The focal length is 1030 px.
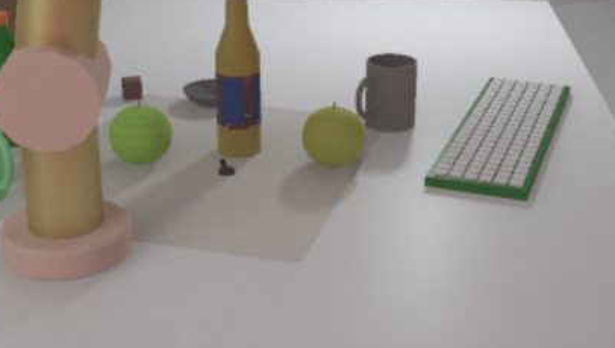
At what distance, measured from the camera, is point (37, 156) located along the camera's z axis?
1.053 metres

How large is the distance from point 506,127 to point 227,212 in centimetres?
44.7

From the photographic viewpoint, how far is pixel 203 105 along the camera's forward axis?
154.5cm

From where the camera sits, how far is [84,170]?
3.511 ft

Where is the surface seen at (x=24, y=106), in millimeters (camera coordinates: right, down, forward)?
(-275, -66, 1009)

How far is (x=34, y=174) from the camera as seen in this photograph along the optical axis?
3.488 feet

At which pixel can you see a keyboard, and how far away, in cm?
(502, 139), 140.2 cm

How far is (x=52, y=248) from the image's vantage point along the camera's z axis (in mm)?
1068

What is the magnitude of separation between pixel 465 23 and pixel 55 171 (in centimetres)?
116.1

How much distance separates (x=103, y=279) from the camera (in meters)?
1.083

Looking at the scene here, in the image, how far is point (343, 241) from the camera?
1162 mm

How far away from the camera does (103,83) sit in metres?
1.047

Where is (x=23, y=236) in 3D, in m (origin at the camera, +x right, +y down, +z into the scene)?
(-0.297, 0.065, 1.093)

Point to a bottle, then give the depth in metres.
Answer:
(238, 79), 1.337 metres
